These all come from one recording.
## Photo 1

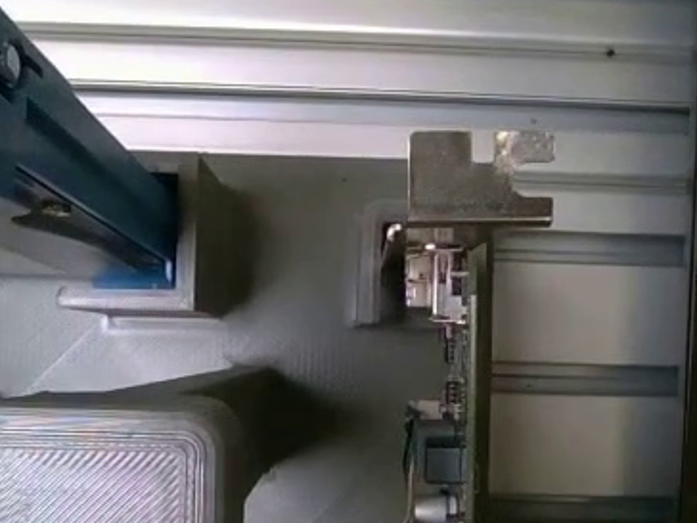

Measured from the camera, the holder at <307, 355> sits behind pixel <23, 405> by 0.14 m.
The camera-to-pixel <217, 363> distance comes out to 0.21 m.
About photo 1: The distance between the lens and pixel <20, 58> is 0.10 m.
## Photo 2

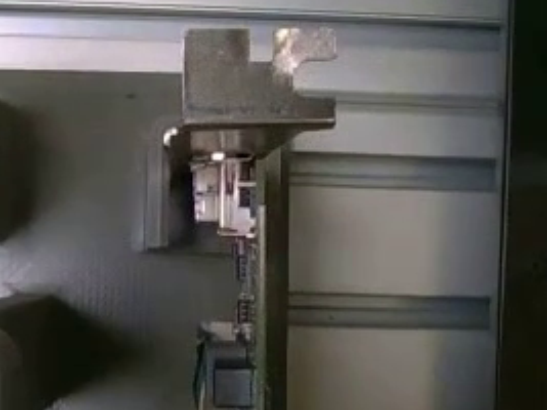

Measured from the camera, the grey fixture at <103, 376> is 0.21 m away.
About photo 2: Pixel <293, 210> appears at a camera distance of 0.23 m.
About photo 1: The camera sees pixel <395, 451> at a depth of 0.21 m.
